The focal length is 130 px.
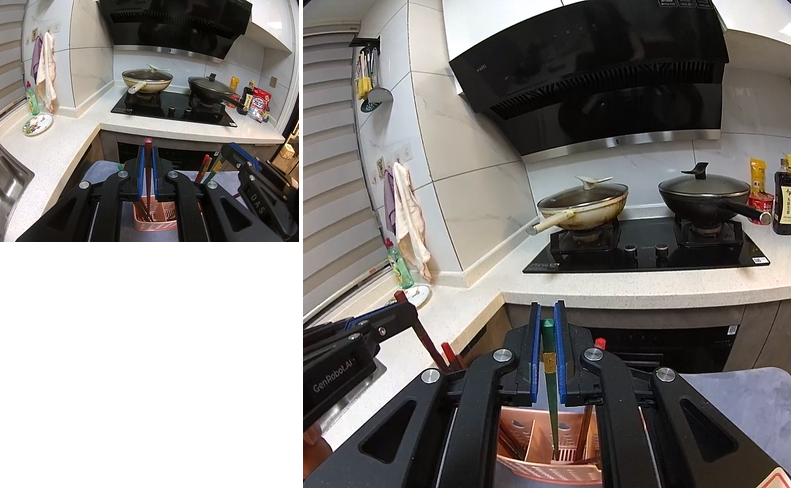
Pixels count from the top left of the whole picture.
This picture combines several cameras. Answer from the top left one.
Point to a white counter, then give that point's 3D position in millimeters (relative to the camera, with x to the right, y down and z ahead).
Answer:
(50, 147), at (-404, 115, 398)

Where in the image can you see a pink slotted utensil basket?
(156, 226)

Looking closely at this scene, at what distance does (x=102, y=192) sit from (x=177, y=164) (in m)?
0.72

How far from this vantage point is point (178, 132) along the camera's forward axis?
58.4cm

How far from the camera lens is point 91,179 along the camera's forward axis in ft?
1.27

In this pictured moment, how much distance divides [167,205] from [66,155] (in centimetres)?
38.3

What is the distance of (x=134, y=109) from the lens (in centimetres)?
72.2

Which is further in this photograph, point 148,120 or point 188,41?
point 188,41

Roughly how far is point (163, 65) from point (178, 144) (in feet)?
2.22

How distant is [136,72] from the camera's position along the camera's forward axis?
0.73m

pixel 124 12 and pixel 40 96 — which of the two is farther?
pixel 124 12

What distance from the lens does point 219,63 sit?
90.7cm

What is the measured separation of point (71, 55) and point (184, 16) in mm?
657

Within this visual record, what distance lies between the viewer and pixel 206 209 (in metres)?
0.06

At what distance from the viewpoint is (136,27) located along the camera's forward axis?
69.7cm

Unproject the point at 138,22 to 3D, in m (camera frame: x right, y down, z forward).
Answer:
(-0.072, -0.658, 0.654)

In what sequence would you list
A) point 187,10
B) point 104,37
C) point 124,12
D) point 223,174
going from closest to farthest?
point 223,174, point 187,10, point 124,12, point 104,37

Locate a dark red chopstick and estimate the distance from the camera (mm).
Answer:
[148,147], 119 mm

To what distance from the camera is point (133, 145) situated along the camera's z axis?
67.3 centimetres

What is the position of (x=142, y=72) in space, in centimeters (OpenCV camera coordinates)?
(-4.3, -29.7, 73.7)
